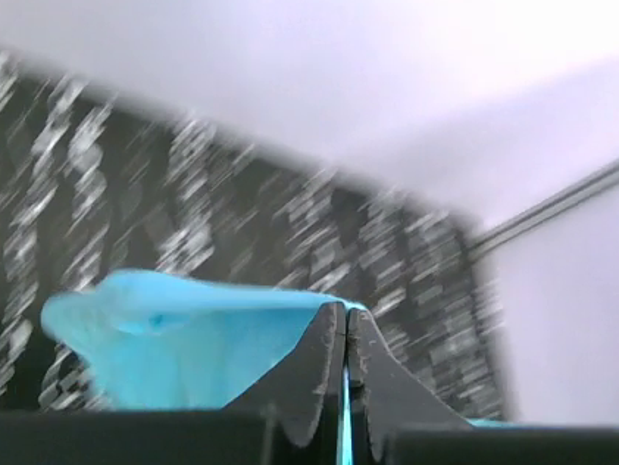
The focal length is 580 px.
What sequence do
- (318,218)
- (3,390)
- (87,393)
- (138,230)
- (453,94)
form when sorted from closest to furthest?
(3,390) < (87,393) < (138,230) < (453,94) < (318,218)

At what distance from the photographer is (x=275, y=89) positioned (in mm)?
776

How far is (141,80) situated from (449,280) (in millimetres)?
620

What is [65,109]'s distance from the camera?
75.3 cm

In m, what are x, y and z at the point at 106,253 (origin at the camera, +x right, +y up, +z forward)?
(-0.238, -0.025, 0.696)

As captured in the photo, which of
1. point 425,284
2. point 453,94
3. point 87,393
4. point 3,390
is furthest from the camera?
point 425,284

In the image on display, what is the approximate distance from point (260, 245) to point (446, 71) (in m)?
0.350

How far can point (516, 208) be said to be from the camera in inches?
42.47

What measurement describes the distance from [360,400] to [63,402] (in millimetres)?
595

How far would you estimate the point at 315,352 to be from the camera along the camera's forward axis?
10.5cm

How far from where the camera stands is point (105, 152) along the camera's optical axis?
0.756 m

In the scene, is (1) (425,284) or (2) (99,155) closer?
(2) (99,155)

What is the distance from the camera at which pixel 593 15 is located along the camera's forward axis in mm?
676

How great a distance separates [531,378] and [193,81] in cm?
76.1

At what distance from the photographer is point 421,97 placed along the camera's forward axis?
79.7cm

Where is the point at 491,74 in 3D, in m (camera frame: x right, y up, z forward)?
(0.247, 0.214, 0.759)

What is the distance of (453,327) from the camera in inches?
38.90

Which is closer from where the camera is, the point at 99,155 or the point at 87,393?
the point at 87,393

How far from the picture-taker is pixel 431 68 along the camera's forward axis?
2.455 ft

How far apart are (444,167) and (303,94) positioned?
0.297m

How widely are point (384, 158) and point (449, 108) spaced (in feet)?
0.470

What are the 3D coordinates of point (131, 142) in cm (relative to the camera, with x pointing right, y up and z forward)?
(-23.5, 12.0, 78.6)

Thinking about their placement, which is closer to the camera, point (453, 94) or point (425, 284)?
point (453, 94)
